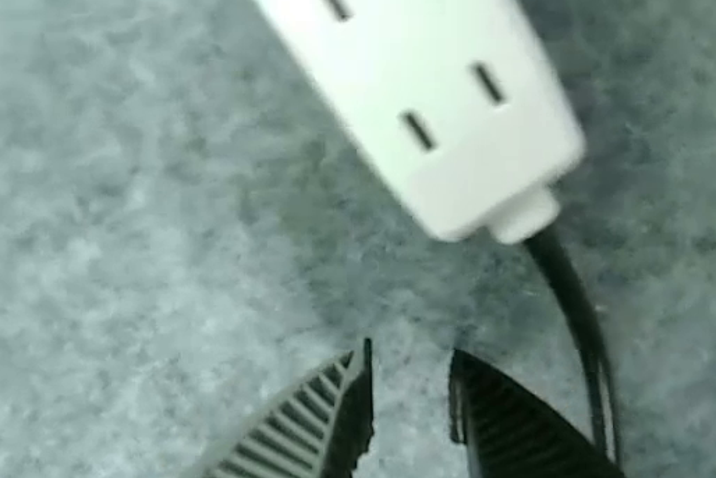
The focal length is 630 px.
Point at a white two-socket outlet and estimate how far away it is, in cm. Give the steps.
Location: (404, 22)
Edges: (348, 130), (521, 10)
Span in pixels = √((521 - 348)² + (130 - 10)²) = 211 px
Actual span ≈ 2.7 cm
Distance from the camera = focal length · actual span / span in pixels = 630 · 2.7 / 211 = 8.1 cm
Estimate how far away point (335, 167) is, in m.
0.104
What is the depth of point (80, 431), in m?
0.121
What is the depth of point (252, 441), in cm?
9.4
